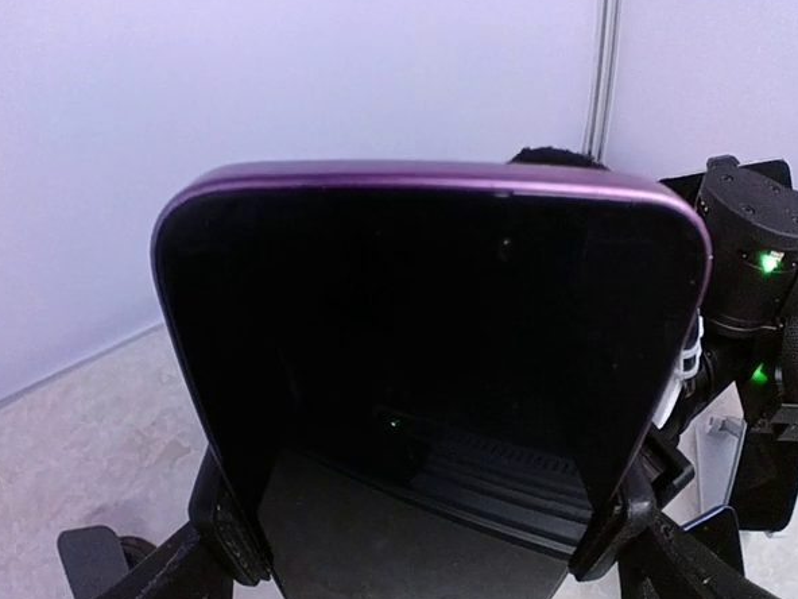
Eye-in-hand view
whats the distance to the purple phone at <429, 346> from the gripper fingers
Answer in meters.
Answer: 0.052 meters
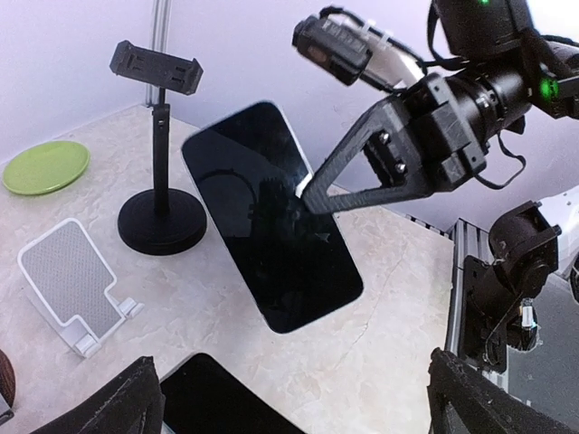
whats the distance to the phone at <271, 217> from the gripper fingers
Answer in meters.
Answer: 0.112 meters
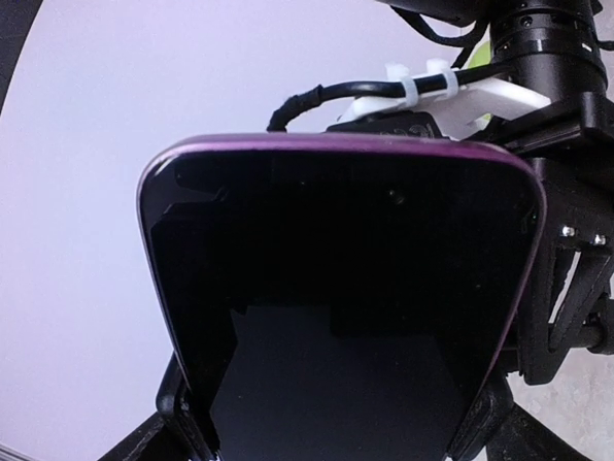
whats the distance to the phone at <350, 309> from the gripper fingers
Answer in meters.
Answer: 0.046 meters
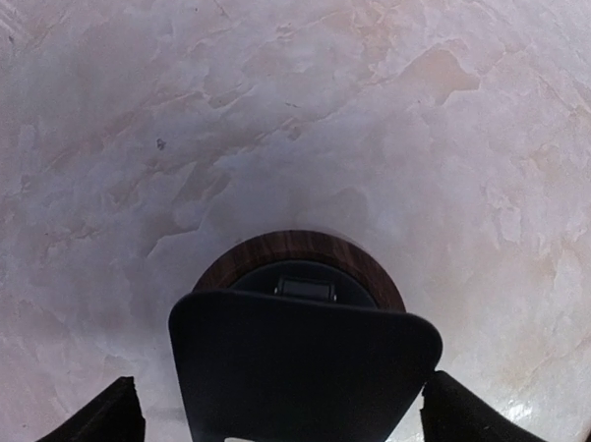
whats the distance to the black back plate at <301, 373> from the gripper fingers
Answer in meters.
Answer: 0.019 meters
